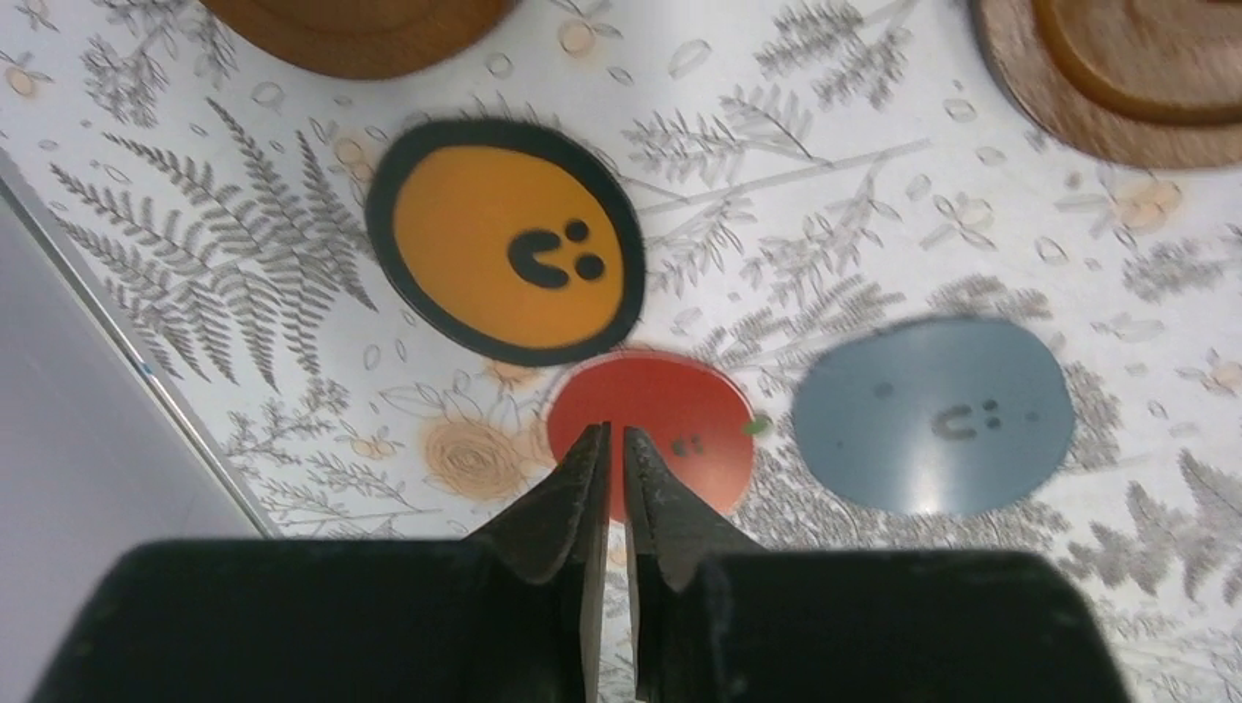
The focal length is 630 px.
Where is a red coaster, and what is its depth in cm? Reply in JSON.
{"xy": [645, 388], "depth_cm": 22.0}
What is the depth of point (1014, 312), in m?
0.184
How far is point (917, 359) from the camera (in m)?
0.197
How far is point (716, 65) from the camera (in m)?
0.160
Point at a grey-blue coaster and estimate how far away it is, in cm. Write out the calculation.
Location: (933, 409)
Opposite edges: (793, 415), (1074, 415)
Span in the image = 1074 - 793 = 281 px
Physical span ≈ 8.7 cm
Distance = focal length × physical span / span in the image = 630 × 8.7 / 281 = 19.5 cm
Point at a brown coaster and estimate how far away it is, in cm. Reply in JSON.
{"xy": [368, 40], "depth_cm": 16.0}
